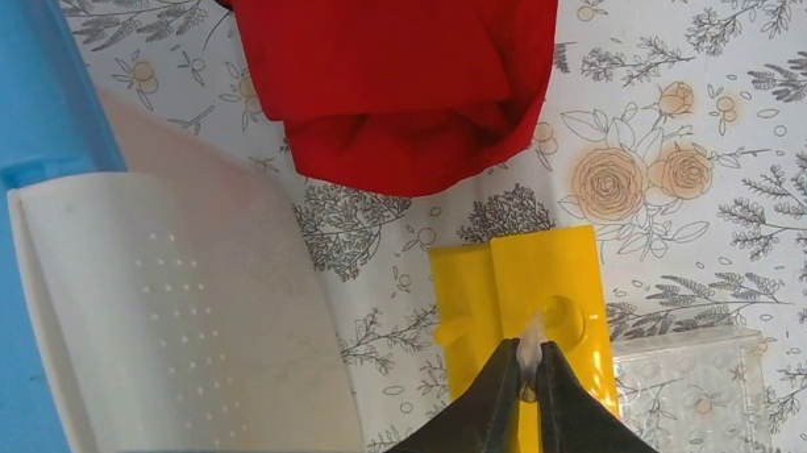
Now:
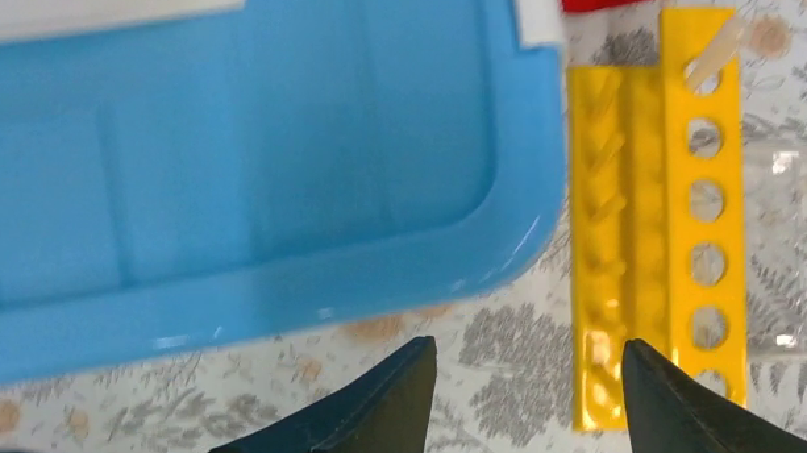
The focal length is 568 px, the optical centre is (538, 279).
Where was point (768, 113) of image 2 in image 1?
[692, 271]
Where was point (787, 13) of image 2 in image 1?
[704, 137]
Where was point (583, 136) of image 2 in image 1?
[456, 342]
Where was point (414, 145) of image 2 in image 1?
out of view
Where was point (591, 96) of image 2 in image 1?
[459, 291]
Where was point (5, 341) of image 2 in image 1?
out of view
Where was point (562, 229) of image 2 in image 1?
hidden
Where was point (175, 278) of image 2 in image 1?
out of view
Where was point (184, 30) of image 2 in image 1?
out of view
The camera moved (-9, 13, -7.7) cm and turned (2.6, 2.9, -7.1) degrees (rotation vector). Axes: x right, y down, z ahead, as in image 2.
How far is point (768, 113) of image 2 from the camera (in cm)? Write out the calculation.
In image 1: (692, 271)
Lens distortion: small
With the camera's turn undone = (692, 271) rotated by (-2.6, -2.9, 7.1) degrees = (660, 314)
Parallax in y = 314 - 113 = 201 px
Pixels from centre = 314 - 279 = 35 px
Depth = (focal length · move down - pixels from centre · move ahead) / parallax = (568 · 13 - 35 · (-7.7)) / 201 = (7384 - (-269.5)) / 201 = 7653.5 / 201 = 38.1 cm
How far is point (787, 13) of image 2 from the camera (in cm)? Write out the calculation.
In image 1: (704, 137)
Lens distortion: small
With the camera's turn undone = (704, 137) rotated by (-2.6, -2.9, 7.1) degrees = (686, 185)
Parallax in y = 185 - 13 = 172 px
Pixels from centre = 185 - 279 = -94 px
Depth = (focal length · move down - pixels from centre · move ahead) / parallax = (568 · 13 - (-94) · (-7.7)) / 172 = (7384 - 723.8) / 172 = 6660.2 / 172 = 38.7 cm
